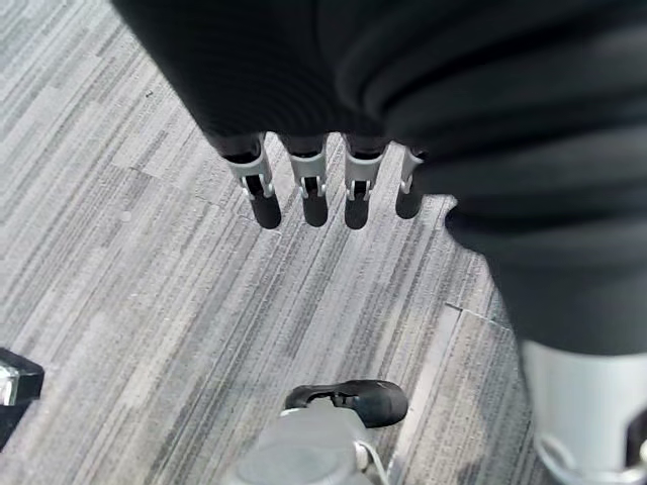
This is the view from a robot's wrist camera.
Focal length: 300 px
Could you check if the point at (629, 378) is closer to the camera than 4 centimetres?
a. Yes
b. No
b
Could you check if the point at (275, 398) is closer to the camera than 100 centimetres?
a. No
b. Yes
b
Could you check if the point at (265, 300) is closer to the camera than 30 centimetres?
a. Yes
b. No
b
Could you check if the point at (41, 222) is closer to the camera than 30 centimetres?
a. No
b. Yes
a
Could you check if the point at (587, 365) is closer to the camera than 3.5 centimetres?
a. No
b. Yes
a
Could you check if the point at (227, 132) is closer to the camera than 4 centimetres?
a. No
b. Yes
a
